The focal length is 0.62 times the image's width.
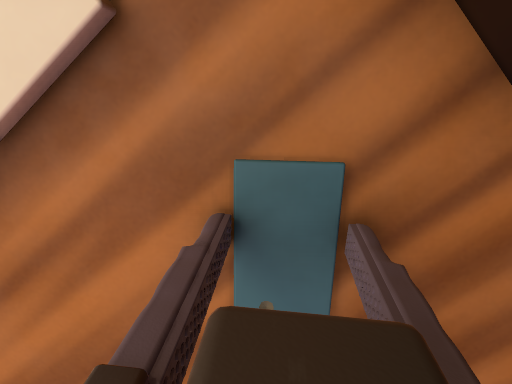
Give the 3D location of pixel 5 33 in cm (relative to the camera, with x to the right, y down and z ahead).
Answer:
(-10.4, -6.6, 13.4)

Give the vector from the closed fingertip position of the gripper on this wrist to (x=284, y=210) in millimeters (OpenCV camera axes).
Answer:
(-2, -12, -2)

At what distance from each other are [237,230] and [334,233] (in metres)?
0.050

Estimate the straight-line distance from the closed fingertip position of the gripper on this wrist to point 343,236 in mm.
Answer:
30

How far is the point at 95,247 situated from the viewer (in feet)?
0.589

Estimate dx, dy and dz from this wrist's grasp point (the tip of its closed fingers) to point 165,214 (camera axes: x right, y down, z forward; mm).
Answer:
(-65, -9, 5)

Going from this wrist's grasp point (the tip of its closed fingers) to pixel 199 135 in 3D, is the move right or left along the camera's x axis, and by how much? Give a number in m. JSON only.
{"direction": "left", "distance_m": 0.044}

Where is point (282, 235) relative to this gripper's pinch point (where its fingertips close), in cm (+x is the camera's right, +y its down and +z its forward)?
(-0.3, 0.1, 0.2)

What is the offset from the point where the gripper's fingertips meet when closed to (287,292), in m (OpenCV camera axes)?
(0.001, 0.034, 0.012)

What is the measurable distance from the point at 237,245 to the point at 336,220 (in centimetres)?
5.3

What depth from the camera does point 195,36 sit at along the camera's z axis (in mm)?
145

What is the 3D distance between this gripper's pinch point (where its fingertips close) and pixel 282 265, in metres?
0.020

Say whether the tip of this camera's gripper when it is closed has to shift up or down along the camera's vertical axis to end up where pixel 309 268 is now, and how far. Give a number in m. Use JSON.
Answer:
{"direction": "down", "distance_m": 0.020}

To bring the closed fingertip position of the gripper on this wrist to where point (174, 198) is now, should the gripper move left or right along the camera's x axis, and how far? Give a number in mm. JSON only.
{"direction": "left", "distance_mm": 59}

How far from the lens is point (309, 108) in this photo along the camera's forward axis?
152 mm

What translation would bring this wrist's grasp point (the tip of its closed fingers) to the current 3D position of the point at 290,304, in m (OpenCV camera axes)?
(0.003, 0.042, 0.015)

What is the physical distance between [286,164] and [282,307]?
82mm

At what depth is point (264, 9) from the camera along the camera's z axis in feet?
0.460

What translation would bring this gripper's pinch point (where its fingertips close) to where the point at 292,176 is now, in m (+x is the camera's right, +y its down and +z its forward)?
(0.001, -0.029, -0.008)

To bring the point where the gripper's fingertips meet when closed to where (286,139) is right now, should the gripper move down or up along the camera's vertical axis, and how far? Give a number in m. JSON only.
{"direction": "up", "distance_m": 0.047}
